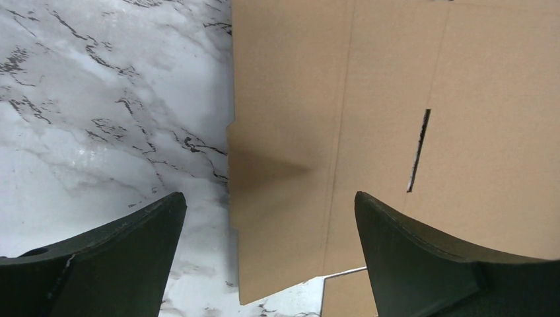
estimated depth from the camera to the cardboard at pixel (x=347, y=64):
0.153 metres
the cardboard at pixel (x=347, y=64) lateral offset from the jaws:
right 0.042 metres
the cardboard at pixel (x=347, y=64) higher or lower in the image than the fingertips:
higher
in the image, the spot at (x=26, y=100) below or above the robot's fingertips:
above
